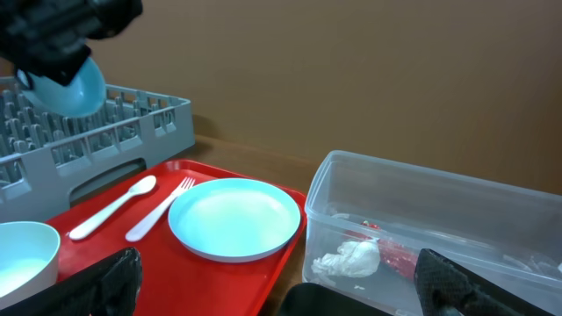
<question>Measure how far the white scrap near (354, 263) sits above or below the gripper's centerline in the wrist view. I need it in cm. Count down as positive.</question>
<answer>14.1</answer>
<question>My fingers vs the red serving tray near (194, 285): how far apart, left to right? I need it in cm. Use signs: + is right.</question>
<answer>-9.2</answer>
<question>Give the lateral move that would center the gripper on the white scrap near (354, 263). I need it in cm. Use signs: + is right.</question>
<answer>7.4</answer>
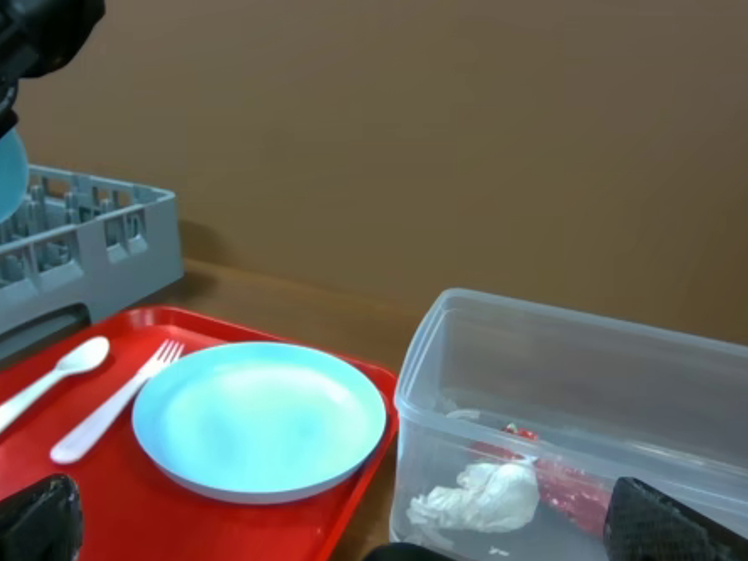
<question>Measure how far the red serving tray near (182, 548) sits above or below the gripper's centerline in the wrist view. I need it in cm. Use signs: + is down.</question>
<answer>18.4</answer>
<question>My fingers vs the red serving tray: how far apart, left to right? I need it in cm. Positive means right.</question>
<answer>-9.2</answer>
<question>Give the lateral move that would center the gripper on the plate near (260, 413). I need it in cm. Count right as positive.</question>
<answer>-6.6</answer>
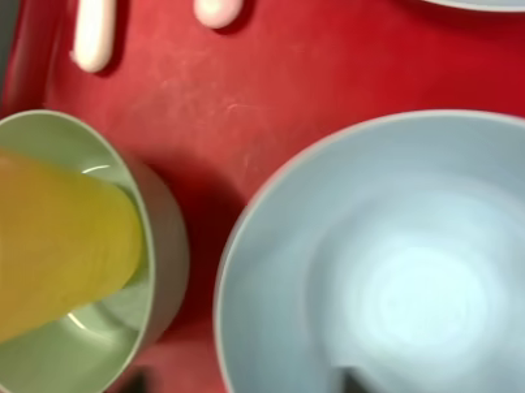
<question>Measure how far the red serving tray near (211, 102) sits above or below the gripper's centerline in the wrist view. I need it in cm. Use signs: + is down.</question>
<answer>-4.5</answer>
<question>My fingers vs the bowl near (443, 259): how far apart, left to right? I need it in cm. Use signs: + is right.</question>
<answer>7.0</answer>
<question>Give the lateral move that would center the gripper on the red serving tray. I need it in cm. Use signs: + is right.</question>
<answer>-1.5</answer>
